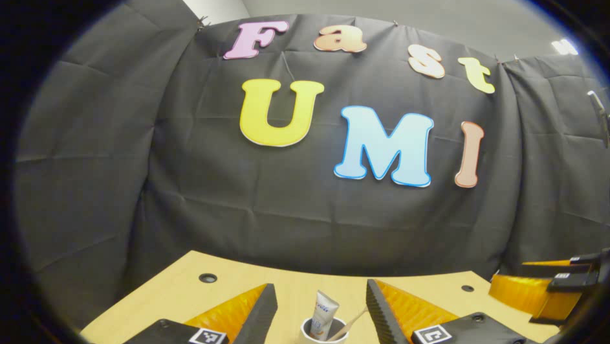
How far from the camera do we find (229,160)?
866mm

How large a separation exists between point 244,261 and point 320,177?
1.797ft

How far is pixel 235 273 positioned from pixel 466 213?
1065 millimetres

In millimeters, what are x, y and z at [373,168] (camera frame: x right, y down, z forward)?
(290, -22, 837)

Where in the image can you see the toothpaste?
(323, 316)

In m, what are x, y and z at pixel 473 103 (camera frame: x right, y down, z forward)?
(0.892, -0.451, 0.772)

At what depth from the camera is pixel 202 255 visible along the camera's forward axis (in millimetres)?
659

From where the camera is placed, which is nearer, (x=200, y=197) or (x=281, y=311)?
(x=281, y=311)

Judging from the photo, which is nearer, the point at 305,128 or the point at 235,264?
the point at 235,264

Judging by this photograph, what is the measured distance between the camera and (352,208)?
0.832 meters

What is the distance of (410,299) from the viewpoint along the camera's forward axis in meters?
0.093

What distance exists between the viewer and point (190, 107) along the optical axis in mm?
882

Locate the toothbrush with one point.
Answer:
(350, 323)

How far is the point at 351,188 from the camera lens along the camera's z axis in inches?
33.06

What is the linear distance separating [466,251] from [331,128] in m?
0.993

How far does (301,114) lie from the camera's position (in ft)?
2.913

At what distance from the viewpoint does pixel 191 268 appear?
54.2 centimetres

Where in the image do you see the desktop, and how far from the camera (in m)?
(295, 286), 0.557 m

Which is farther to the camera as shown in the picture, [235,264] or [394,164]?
[394,164]

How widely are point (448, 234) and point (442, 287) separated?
36.3 cm
